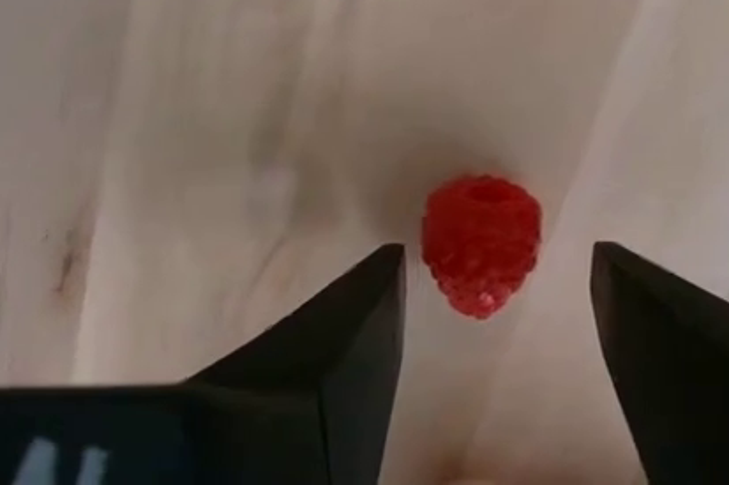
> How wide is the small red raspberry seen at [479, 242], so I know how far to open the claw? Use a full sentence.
Width-wise, the small red raspberry seen at [479, 242] comes in at 0.9 inches.
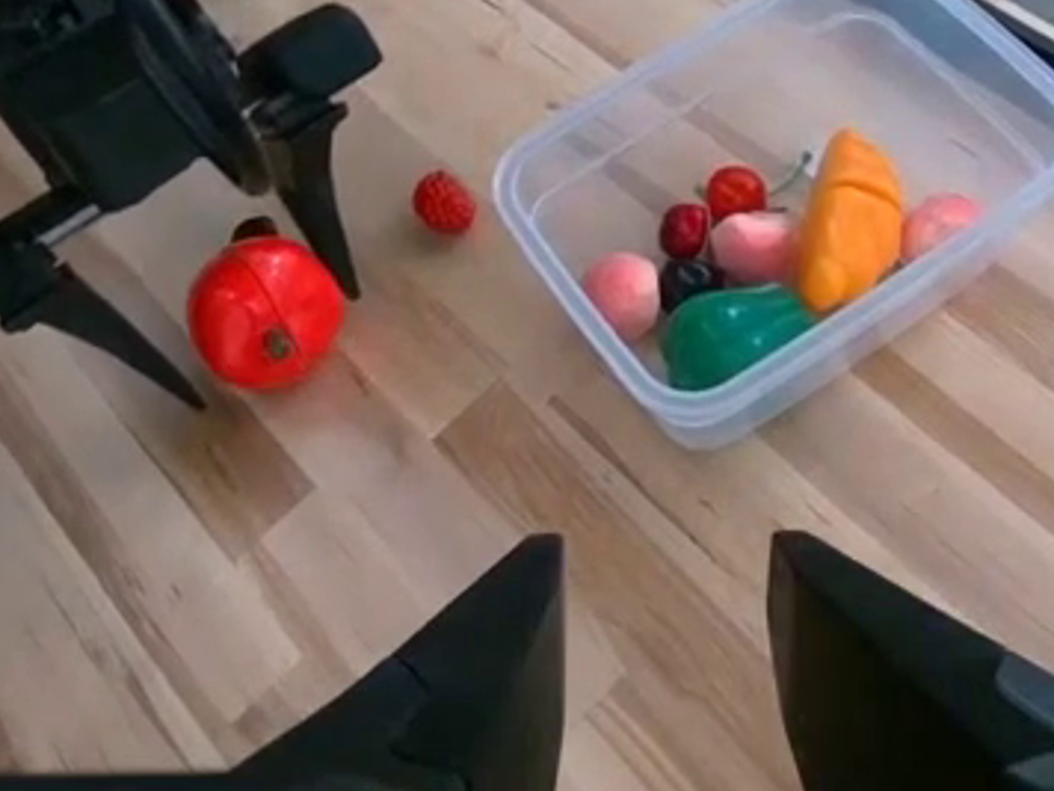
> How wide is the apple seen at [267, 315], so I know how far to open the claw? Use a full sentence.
Width-wise, the apple seen at [267, 315] comes in at 2.4 inches.
